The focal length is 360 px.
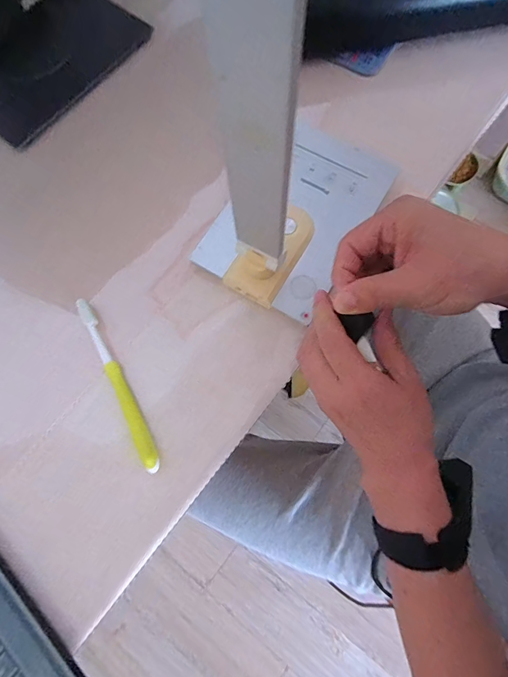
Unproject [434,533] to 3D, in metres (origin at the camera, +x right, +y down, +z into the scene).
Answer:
(0.140, 0.151, 0.277)

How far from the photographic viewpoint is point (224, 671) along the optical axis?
0.95 meters

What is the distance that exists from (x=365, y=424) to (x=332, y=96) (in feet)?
1.53

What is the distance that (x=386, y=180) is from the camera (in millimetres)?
390

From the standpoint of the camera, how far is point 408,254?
24.6cm

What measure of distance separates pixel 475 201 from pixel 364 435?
50.34 inches

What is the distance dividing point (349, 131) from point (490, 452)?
1.545 feet

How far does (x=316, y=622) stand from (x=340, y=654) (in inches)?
3.60

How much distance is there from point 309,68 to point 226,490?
57.8 cm

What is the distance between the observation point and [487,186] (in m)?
1.22

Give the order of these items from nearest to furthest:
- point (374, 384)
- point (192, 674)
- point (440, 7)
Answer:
point (374, 384)
point (440, 7)
point (192, 674)

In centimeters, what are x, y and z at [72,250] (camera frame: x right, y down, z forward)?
(-25.6, -12.5, 50.2)

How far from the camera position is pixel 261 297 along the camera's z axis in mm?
355

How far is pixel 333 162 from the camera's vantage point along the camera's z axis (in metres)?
0.39

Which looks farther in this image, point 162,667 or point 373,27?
point 162,667

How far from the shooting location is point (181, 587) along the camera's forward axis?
0.99 m

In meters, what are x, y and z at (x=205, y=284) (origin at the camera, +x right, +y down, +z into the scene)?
(-0.051, -0.057, 0.377)

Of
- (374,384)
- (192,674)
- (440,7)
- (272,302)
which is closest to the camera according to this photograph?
(374,384)

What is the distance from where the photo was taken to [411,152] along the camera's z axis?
0.54 metres

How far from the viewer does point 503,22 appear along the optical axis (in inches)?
17.22

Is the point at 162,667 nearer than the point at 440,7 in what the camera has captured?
No

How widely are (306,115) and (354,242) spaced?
36.9 centimetres

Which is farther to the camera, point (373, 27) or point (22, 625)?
point (373, 27)
